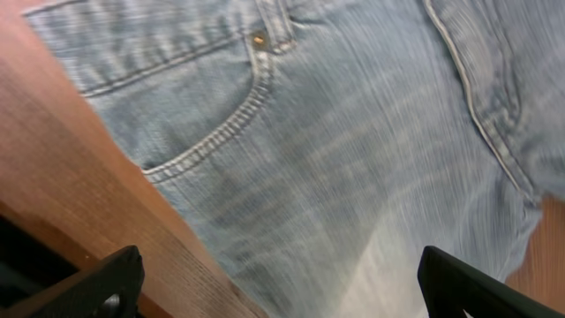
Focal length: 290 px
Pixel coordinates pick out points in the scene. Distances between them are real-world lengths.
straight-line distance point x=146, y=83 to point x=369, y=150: 5.8 inches
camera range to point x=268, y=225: 8.7 inches
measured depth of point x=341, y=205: 8.7 inches
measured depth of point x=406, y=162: 8.3 inches
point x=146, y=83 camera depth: 5.8 inches
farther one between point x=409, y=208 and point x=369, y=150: point x=409, y=208
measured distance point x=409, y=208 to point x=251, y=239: 5.1 inches
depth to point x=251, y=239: 8.8 inches
